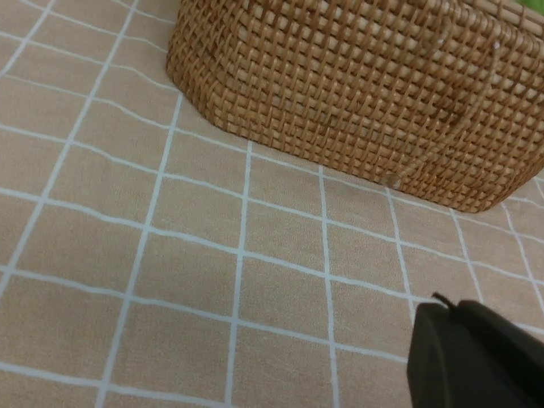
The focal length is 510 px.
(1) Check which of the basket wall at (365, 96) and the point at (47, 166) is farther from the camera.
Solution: The basket wall at (365, 96) is more distant.
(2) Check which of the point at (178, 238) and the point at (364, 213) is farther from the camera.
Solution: The point at (364, 213) is more distant.
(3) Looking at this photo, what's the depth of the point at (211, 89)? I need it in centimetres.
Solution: That's 29 cm.
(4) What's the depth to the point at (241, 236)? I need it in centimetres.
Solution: The point at (241, 236) sits about 26 cm away.
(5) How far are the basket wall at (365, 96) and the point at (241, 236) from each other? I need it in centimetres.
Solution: It comes to 10 cm.
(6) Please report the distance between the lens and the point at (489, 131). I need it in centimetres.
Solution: Maybe 29 cm.
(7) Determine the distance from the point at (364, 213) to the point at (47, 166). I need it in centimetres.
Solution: Looks like 18 cm.
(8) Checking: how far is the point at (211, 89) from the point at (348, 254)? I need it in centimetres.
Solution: Estimated: 12 cm.
